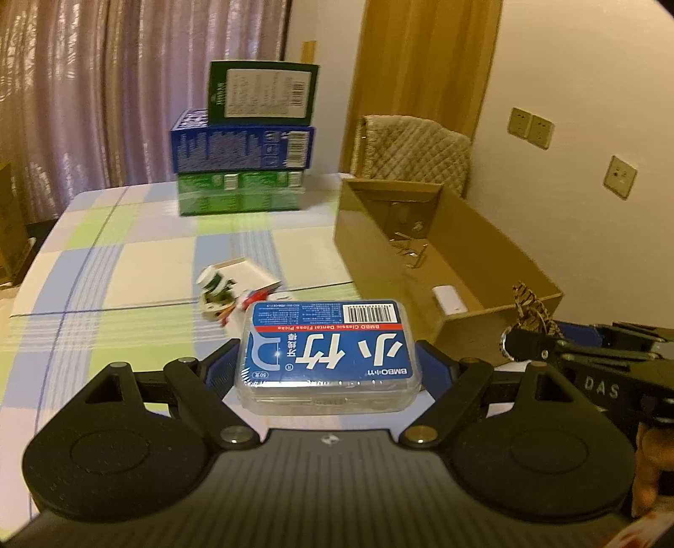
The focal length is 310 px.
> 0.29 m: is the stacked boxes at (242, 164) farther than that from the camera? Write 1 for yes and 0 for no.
1
